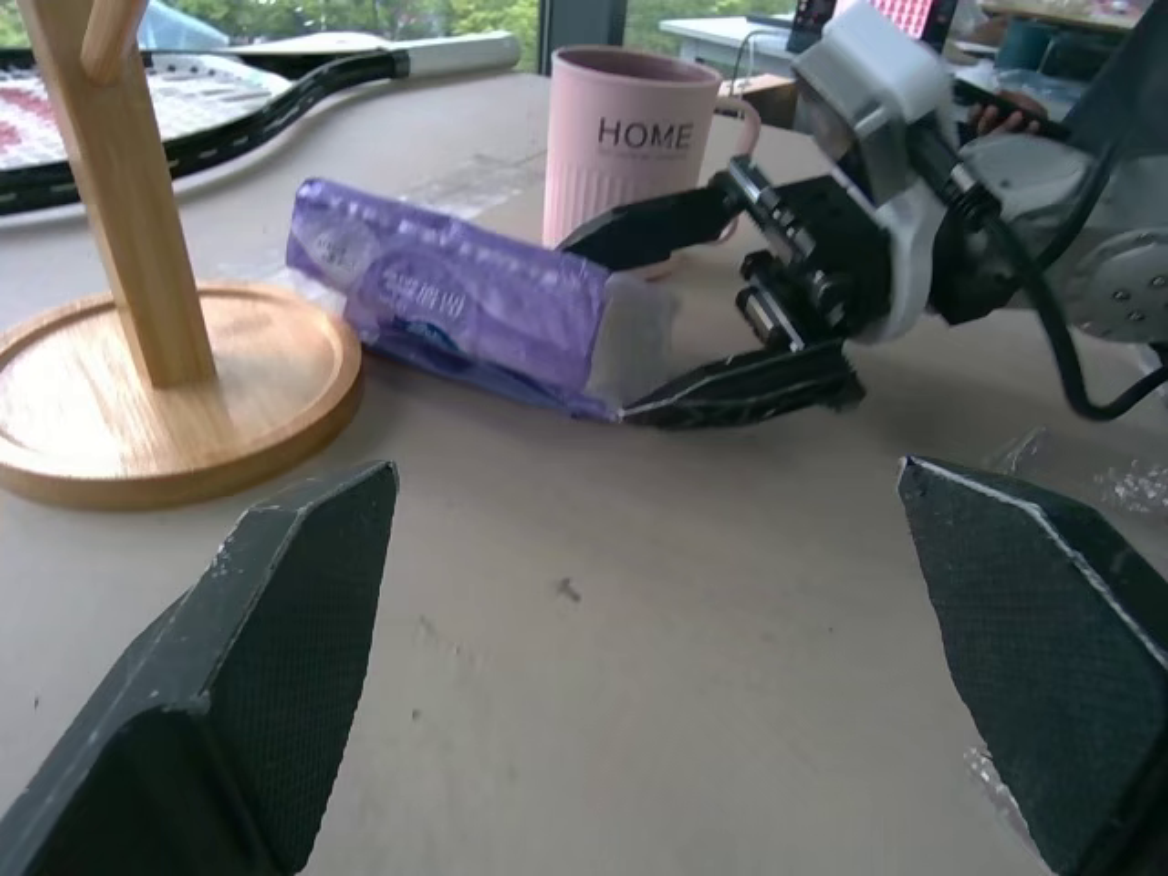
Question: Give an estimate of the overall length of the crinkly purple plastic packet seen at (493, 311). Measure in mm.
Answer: around 138 millimeters

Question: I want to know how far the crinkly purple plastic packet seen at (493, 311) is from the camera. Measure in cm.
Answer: 22.5 centimeters, roughly.

